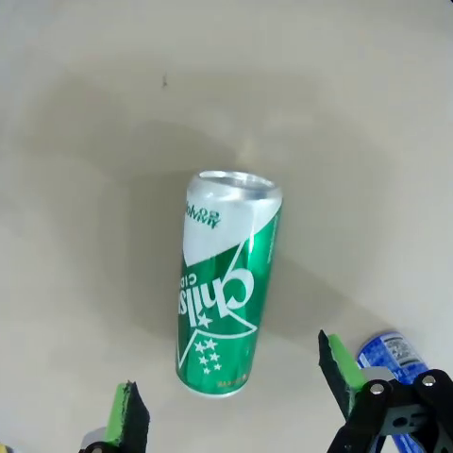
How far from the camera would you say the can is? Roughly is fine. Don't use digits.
Eighteen centimetres
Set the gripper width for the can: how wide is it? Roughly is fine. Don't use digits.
Five centimetres
